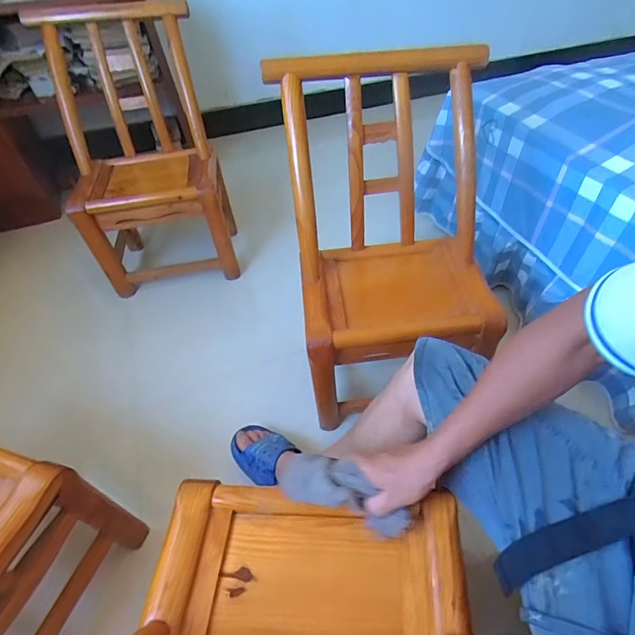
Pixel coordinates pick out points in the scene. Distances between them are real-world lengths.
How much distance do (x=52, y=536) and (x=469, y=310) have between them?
0.788 metres

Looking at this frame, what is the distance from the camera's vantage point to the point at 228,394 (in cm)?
126.9

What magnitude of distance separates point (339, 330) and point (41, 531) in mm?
548

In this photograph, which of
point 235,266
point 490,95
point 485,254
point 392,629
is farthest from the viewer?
point 235,266

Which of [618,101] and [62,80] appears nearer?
[618,101]

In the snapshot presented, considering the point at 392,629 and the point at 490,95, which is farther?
the point at 490,95

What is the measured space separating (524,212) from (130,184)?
1.130m

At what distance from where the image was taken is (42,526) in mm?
661

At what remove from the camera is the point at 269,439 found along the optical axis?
903mm

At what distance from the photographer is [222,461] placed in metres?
1.180

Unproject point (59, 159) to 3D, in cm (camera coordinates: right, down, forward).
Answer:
(-109.9, -68.7, 181.1)

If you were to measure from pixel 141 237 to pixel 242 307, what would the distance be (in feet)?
1.478

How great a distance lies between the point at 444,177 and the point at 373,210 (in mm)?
575

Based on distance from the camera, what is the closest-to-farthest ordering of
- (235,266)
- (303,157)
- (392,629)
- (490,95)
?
(392,629) → (303,157) → (490,95) → (235,266)

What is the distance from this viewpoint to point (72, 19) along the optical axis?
3.353ft

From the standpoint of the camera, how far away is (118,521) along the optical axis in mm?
776

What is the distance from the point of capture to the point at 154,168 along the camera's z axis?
123.6 centimetres

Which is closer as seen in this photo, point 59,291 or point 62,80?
point 62,80

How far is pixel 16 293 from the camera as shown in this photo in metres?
1.372

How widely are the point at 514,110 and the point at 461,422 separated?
34.78 inches

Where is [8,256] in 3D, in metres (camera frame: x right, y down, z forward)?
(-1.003, -0.207, 1.408)

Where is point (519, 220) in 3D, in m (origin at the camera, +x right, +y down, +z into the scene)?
(0.536, -0.257, 1.030)

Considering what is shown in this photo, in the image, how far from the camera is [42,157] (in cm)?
173.3
